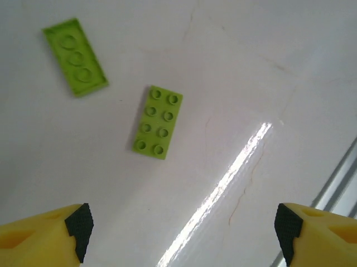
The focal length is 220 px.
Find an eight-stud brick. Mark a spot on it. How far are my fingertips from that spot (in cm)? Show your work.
Where the fingertips would meet: at (182, 214), depth ≈ 9.4 cm
Eight-stud brick: at (157, 122), depth ≈ 20.0 cm
Forward = object depth − fingertip depth = 20.0 − 9.4 = 10.6 cm
Right of the fingertips ≈ -2.0 cm
Down from the fingertips ≈ -4.5 cm
Straight-line distance = √(forward² + right² + down²) = √(10.6² + (-2.0)² + (-4.5)²) = 11.7 cm
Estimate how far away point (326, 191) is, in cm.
24.0
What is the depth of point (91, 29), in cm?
20.3
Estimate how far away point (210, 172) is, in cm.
21.7
